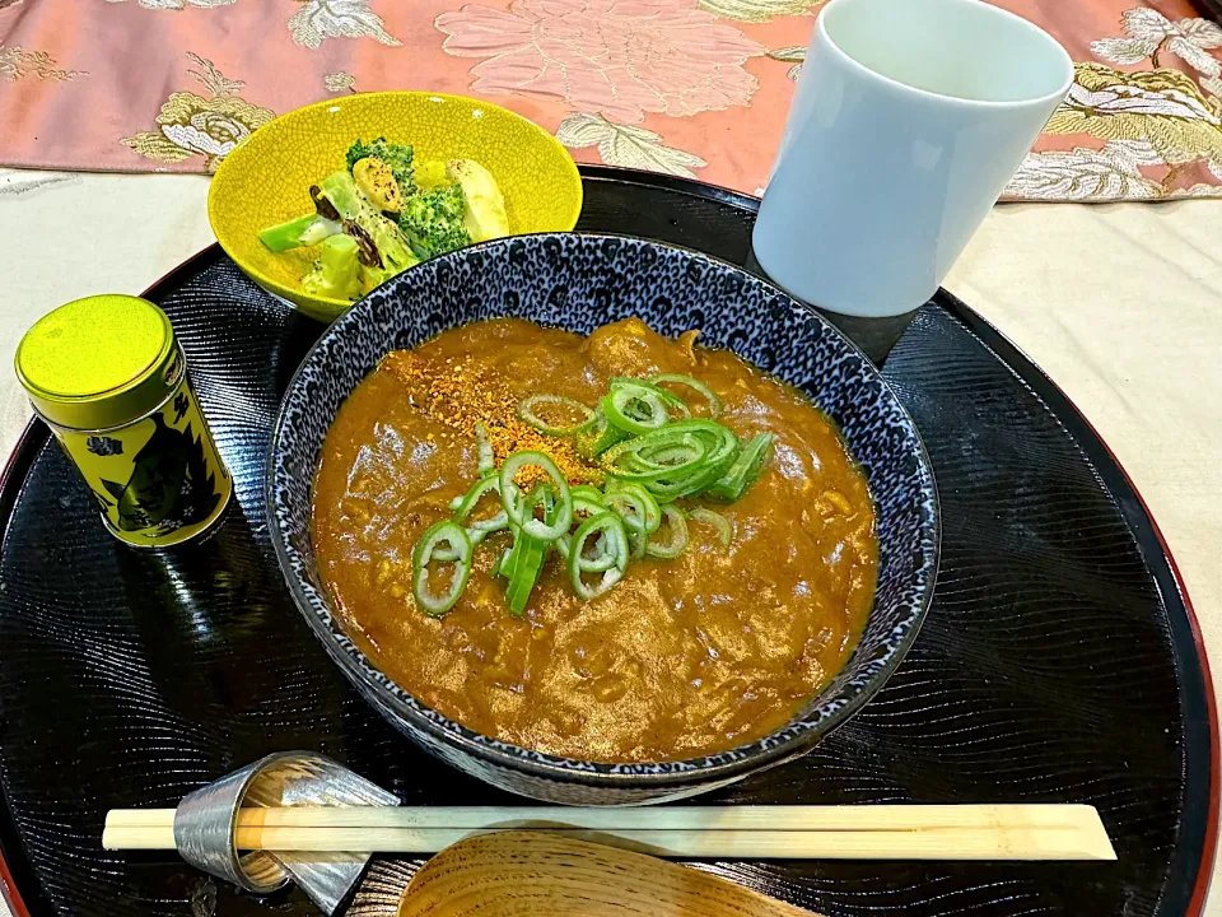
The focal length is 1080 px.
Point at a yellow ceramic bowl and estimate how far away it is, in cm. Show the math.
Position in the image: (368, 117)
Edges: (208, 201), (559, 143)
Apparent size = sqrt((559 - 208)**2 + (201 - 143)**2) = 356 px
Real size ~ 12.7 cm
Depth = focal length * real size / apparent size = 1080 * 12.7 / 356 = 38.5 cm
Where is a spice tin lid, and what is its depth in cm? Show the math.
Position in the image: (99, 362)
Edges: (19, 378), (175, 345)
Apparent size = sqrt((175 - 19)**2 + (378 - 345)**2) = 159 px
Real size ~ 3.7 cm
Depth = focal length * real size / apparent size = 1080 * 3.7 / 159 = 25.1 cm
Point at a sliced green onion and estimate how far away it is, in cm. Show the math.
Position in the image: (675, 457)
Edges: (605, 469), (737, 447)
Apparent size = sqrt((737 - 605)**2 + (469 - 447)**2) = 134 px
Real size ~ 3.3 cm
Depth = focal length * real size / apparent size = 1080 * 3.3 / 134 = 26.6 cm
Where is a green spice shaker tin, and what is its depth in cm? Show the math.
Position in the image: (126, 417)
Edges: (68, 305), (192, 536)
Apparent size = sqrt((192 - 68)**2 + (536 - 305)**2) = 262 px
Real size ~ 6.3 cm
Depth = focal length * real size / apparent size = 1080 * 6.3 / 262 = 26.0 cm
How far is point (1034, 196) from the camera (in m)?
0.470
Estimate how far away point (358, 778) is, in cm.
24.6
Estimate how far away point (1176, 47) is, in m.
0.541
